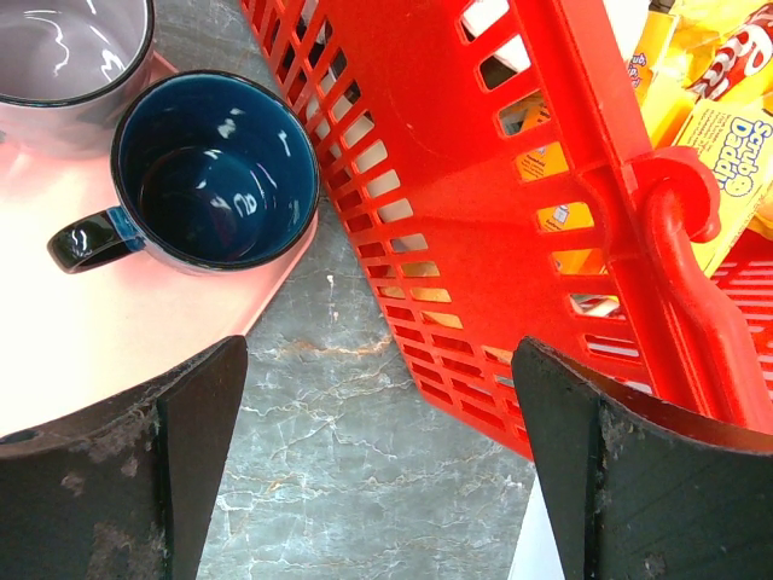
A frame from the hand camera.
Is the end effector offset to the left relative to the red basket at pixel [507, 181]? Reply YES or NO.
YES

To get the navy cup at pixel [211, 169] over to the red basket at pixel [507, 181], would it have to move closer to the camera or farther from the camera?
closer

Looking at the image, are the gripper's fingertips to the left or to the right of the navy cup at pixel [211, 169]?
right

